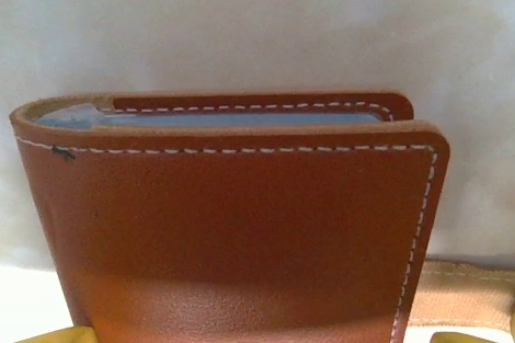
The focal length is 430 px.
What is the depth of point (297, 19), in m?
0.078
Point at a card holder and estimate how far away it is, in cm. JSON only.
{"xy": [247, 224], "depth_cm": 7.6}
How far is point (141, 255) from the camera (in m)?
0.080
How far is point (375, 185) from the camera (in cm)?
7.3
